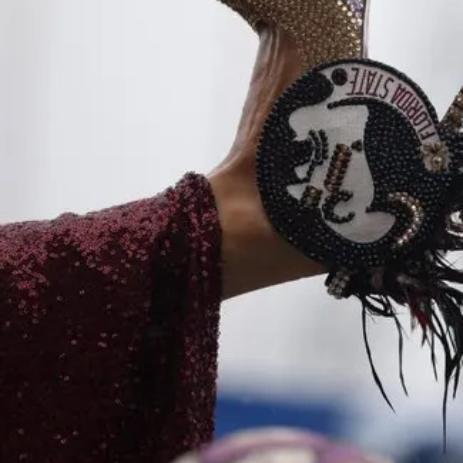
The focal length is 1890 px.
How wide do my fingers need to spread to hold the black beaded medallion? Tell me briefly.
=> Maybe 11.0cm.
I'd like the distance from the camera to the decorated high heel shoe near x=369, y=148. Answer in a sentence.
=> The depth is 100.3cm.
